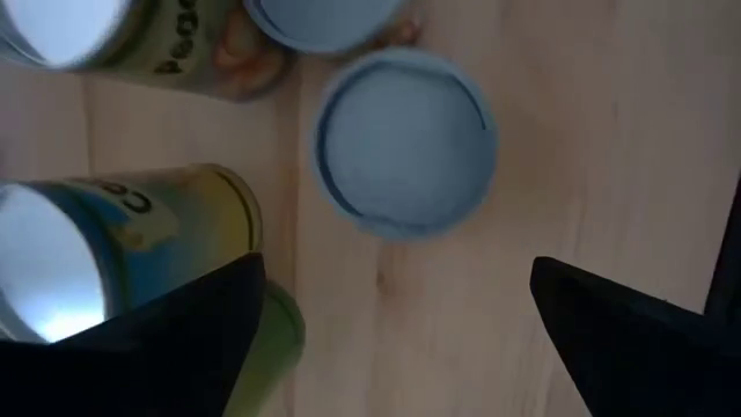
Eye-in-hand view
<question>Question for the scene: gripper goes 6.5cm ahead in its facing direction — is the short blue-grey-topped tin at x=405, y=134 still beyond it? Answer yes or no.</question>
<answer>no</answer>
